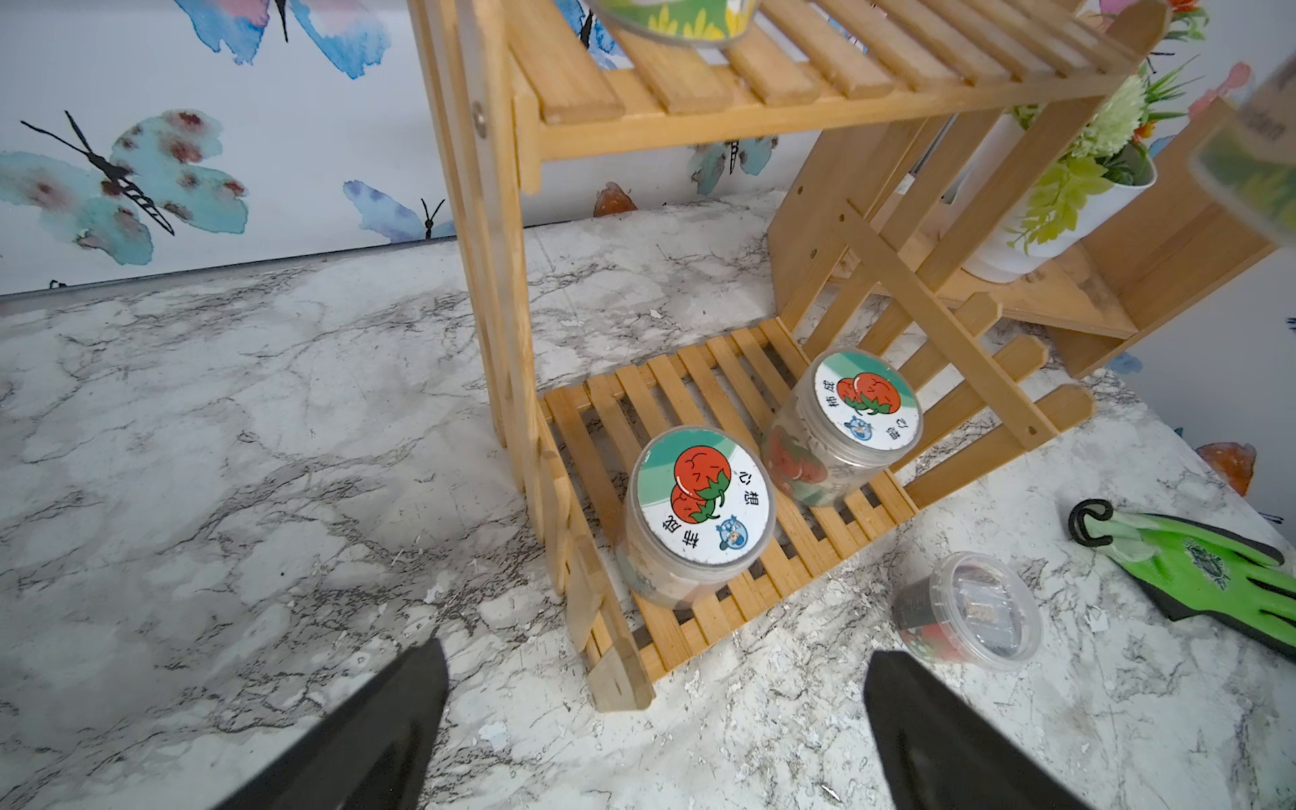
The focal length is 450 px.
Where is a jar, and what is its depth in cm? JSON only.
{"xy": [699, 496], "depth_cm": 24.8}
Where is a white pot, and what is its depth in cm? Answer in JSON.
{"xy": [1001, 262], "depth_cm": 43.0}
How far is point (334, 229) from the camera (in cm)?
41.9
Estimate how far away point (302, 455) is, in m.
0.322
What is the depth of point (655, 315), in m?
0.454
